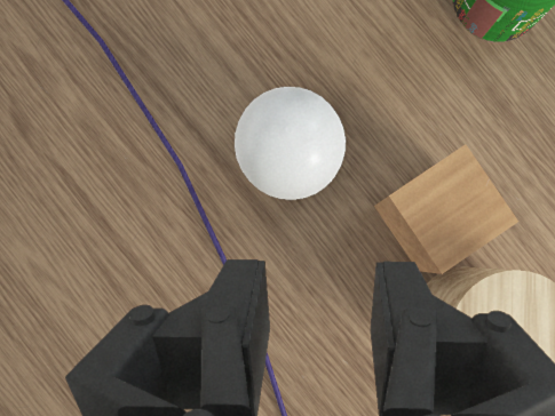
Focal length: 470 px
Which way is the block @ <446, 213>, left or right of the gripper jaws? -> right
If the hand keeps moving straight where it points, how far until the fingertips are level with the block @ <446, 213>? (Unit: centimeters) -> 10.7 centimeters
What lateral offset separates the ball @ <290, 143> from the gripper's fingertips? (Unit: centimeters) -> 1.6 centimeters to the left
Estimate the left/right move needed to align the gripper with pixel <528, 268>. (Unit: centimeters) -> 11.9 centimeters to the right
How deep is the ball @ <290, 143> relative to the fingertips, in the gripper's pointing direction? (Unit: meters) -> 0.113 meters
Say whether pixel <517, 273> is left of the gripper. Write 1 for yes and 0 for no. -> 0
